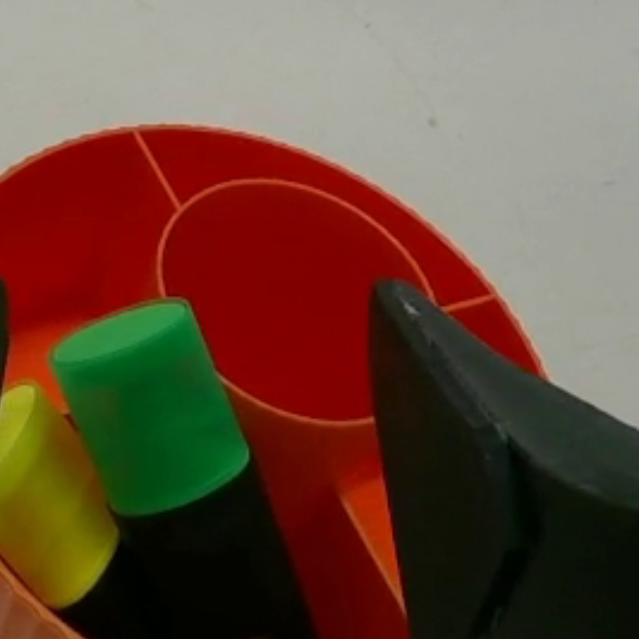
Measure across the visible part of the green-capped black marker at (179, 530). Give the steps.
Real size ≈ 2.4 cm
Opposite edges: (133, 550), (264, 496)
Size in the image = √((264 − 133)² + (550 − 496)²) = 142 px
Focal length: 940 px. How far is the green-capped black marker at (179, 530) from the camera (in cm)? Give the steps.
Depth = focal length × real size ÷ size in the image = 940 × 2.4 ÷ 142 = 15.9 cm
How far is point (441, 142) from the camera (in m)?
0.454
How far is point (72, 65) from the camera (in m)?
0.410
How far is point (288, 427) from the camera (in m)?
0.174
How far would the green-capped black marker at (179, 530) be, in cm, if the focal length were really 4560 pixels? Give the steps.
Depth = focal length × real size ÷ size in the image = 4560 × 2.4 ÷ 142 = 77.1 cm
